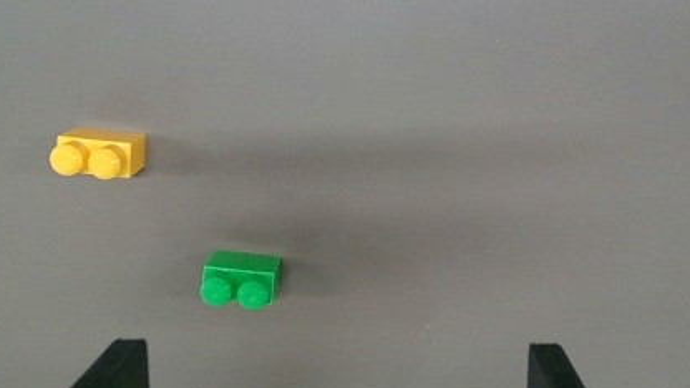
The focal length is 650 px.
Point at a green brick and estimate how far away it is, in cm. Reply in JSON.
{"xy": [246, 279], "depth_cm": 56.3}
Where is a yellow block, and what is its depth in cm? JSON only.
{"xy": [105, 155], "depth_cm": 53.2}
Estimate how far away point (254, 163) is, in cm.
58.3
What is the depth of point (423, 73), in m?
0.57
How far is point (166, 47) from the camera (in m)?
0.56
